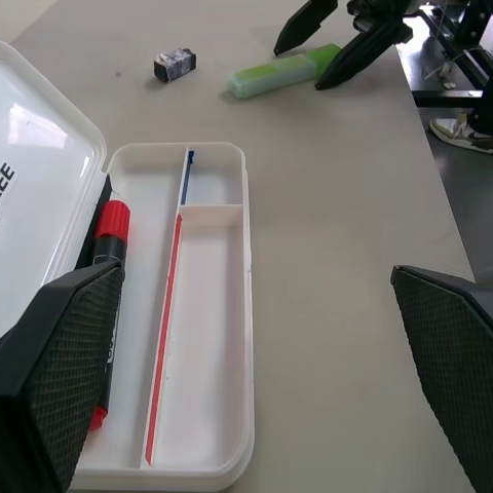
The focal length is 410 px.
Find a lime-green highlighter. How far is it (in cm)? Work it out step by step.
Pixel: (295, 69)
Edge pixels: (281, 59), (289, 84)
Apparent size = sqrt((289 - 281)^2 + (84 - 59)^2) = 26 px
True size: about 2.1 cm
Depth = focal length * true size / apparent size = 410 * 2.1 / 26 = 33.1 cm
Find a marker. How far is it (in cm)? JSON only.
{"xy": [110, 247], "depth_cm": 19.6}
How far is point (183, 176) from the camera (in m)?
0.242
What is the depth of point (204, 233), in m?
0.226
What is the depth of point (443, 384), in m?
0.078
